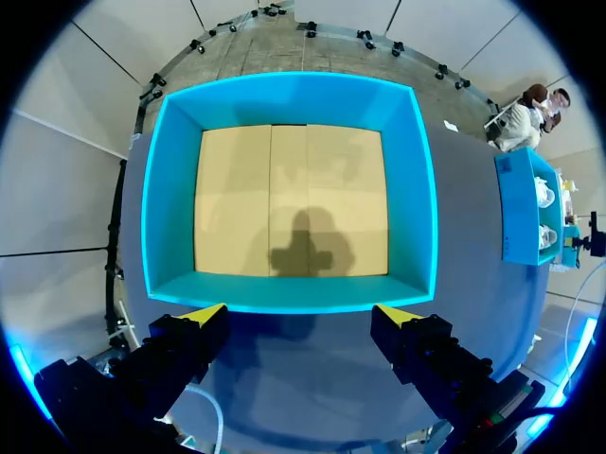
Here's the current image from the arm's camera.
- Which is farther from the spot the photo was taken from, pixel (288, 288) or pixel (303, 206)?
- pixel (303, 206)
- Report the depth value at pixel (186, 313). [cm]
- 33.8 cm
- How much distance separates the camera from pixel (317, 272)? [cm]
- 34.2 cm
